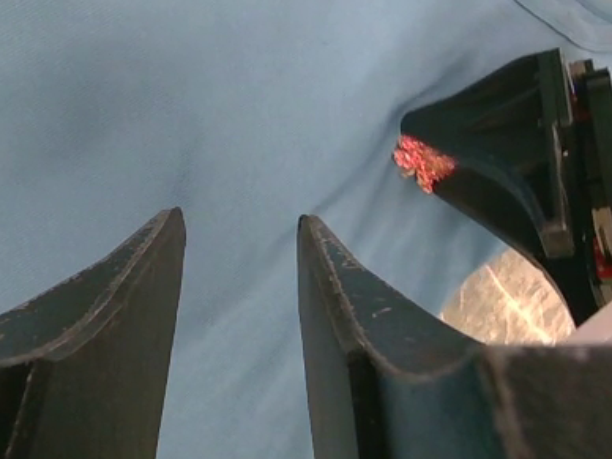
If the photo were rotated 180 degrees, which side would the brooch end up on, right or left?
Left.
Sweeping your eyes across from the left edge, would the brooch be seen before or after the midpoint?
After.
